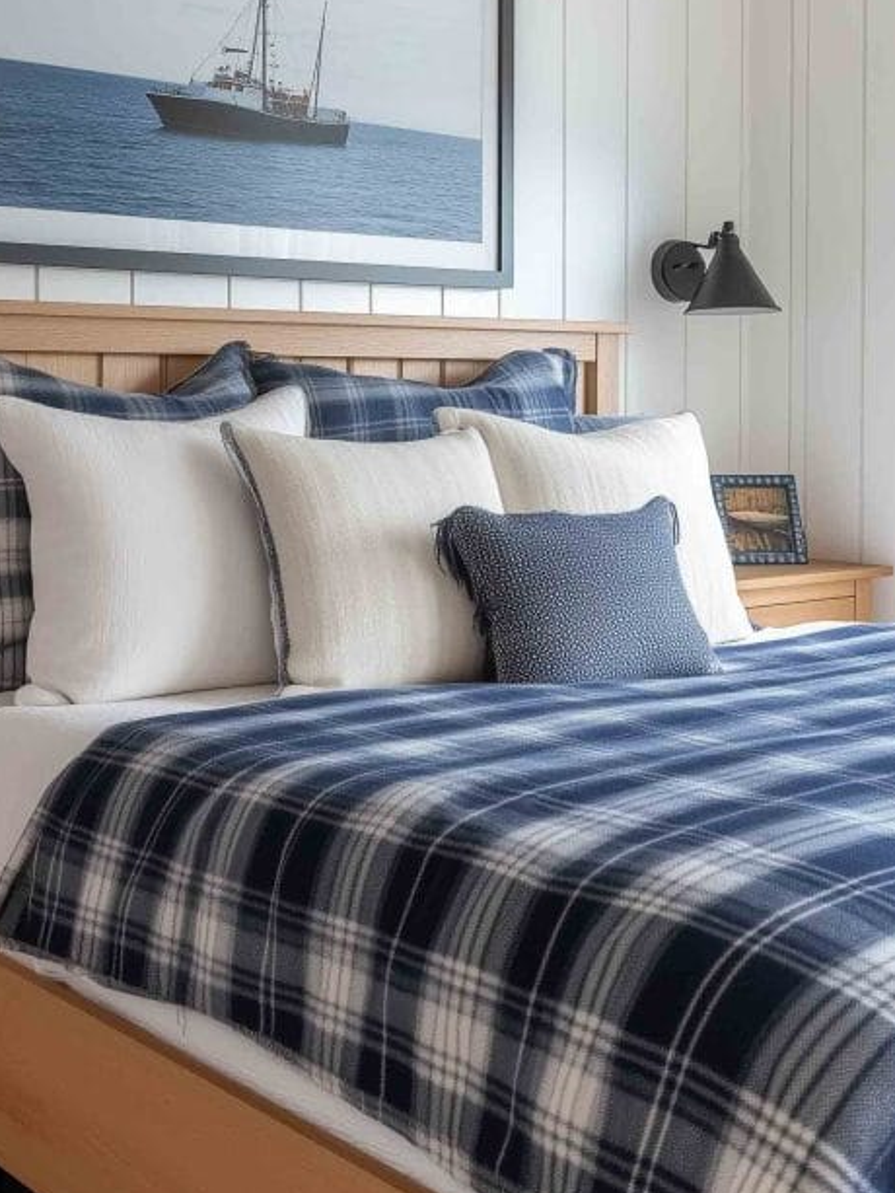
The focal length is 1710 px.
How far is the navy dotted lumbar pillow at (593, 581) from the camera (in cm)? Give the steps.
Opposite edges: (439, 523), (715, 669)
Real size ~ 41.9 cm
Size in pixels = sqrt((715 - 439)**2 + (669 - 523)**2) = 312 px
Distance from the camera = focal length * real size / size in pixels = 1710 * 41.9 / 312 = 229.6 cm
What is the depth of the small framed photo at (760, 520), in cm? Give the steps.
Opposite edges: (720, 518), (803, 519)
Real size ~ 17.9 cm
Size in pixels = sqrt((803 - 720)**2 + (519 - 518)**2) = 83 px
Distance from the camera = focal length * real size / size in pixels = 1710 * 17.9 / 83 = 368.8 cm
